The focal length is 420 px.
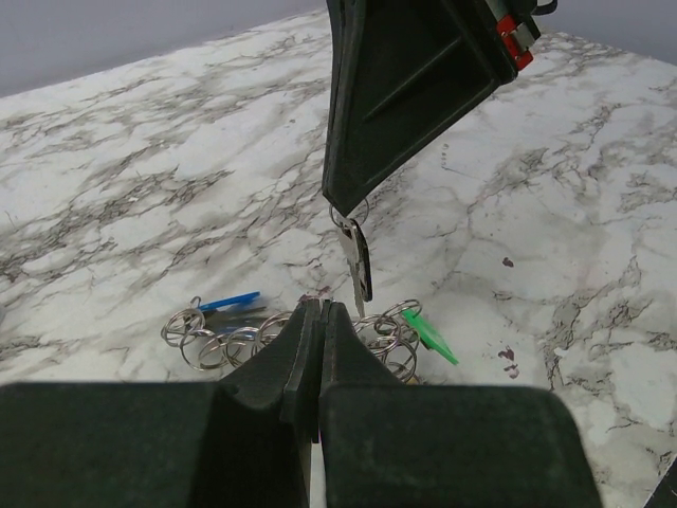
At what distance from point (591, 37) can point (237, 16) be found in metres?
0.536

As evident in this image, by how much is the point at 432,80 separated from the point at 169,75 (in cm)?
48.5

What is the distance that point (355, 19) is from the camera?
0.500ft

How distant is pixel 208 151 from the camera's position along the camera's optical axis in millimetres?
416

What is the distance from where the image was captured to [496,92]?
0.489 metres

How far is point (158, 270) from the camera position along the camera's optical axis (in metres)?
0.309

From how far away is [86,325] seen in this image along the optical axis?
0.909 ft

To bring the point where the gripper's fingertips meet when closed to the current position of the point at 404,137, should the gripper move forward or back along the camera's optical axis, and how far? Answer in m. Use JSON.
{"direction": "forward", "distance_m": 0.023}

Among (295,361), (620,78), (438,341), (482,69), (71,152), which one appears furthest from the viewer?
(620,78)

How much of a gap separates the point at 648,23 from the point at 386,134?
0.613 meters

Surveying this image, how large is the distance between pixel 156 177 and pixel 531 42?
1.117 ft

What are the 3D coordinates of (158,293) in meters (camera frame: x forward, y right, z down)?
(0.294, -0.131, 0.025)

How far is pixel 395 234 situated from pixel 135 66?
470mm

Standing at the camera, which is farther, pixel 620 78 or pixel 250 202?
pixel 620 78

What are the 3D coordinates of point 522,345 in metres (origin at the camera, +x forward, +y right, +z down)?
(0.260, 0.113, 0.054)

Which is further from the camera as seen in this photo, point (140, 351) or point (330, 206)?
point (330, 206)

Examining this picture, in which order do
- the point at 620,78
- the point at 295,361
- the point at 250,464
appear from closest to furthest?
the point at 250,464 → the point at 295,361 → the point at 620,78

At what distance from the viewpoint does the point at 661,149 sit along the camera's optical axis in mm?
402

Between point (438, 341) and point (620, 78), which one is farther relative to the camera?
point (620, 78)

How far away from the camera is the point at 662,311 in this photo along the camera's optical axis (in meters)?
0.275

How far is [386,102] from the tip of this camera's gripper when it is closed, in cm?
8.7

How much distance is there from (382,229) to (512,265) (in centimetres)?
10.2

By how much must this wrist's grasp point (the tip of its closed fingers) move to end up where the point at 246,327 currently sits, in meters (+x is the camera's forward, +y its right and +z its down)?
(0.117, -0.054, 0.025)

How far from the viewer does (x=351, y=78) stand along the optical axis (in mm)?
160

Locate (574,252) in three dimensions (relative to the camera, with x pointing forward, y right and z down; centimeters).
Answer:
(31.3, 17.7, -0.5)

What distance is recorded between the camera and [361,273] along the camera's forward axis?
196 millimetres

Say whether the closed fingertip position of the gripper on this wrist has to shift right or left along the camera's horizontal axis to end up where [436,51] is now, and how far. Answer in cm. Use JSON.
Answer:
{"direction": "right", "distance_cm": 4.4}
